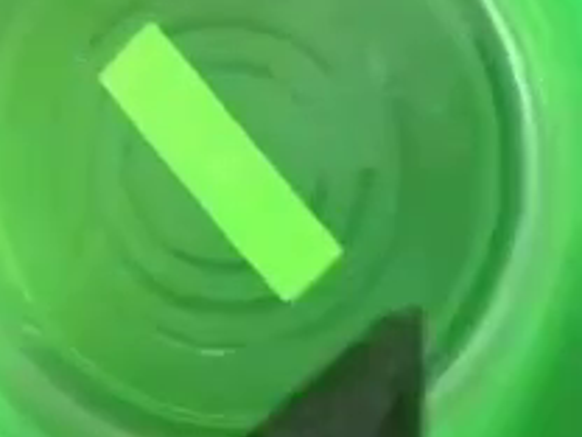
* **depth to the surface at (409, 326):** 10.0 cm
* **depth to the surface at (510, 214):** 12.4 cm
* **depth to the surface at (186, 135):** 13.7 cm
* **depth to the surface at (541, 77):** 11.9 cm
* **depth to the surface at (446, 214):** 12.8 cm
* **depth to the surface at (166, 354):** 14.4 cm
